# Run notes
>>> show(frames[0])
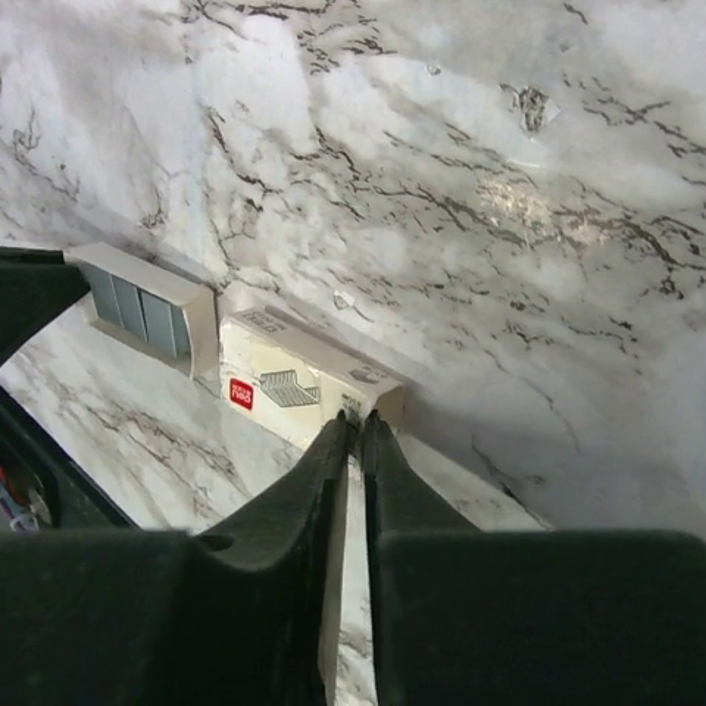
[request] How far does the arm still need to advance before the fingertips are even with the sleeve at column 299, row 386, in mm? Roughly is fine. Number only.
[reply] 12
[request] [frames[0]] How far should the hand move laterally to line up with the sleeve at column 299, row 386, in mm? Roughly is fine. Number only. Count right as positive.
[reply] -16
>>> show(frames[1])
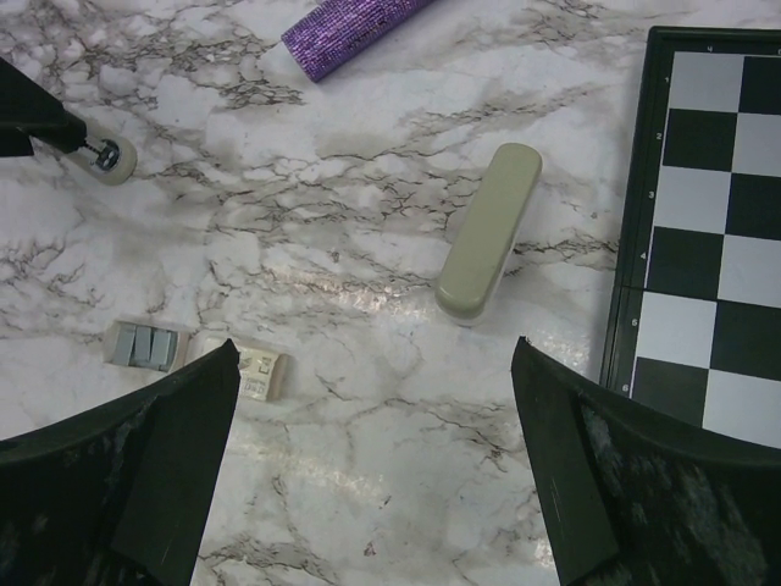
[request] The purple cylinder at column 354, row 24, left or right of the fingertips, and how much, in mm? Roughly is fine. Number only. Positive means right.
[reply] -18
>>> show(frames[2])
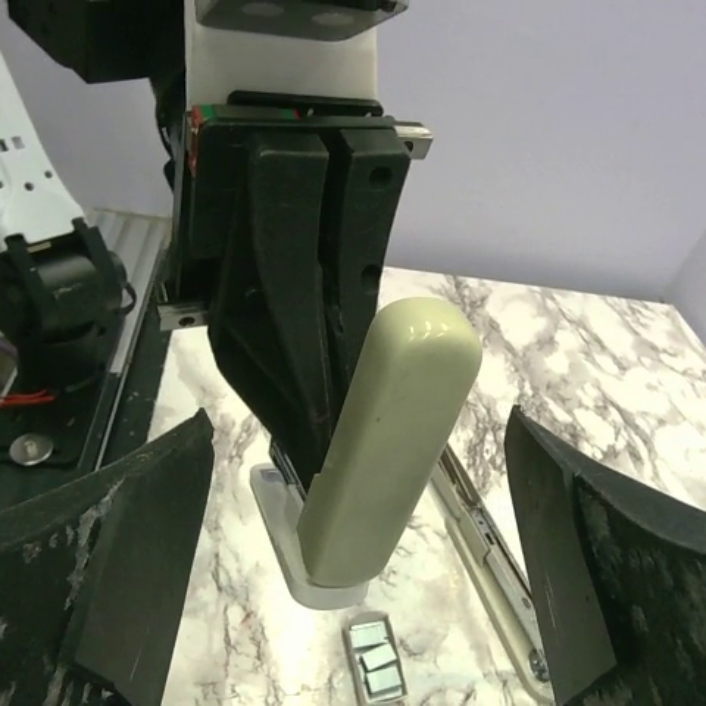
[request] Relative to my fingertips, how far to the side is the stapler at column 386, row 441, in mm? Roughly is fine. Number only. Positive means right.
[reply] +7
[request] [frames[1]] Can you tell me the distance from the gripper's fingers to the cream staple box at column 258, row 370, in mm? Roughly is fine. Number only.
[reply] 173
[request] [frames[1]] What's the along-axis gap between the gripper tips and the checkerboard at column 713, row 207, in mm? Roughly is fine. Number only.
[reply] 120
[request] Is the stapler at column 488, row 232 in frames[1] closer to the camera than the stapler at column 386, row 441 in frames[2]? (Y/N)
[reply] N.
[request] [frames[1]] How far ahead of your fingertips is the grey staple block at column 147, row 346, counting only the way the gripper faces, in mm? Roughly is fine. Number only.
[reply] 102
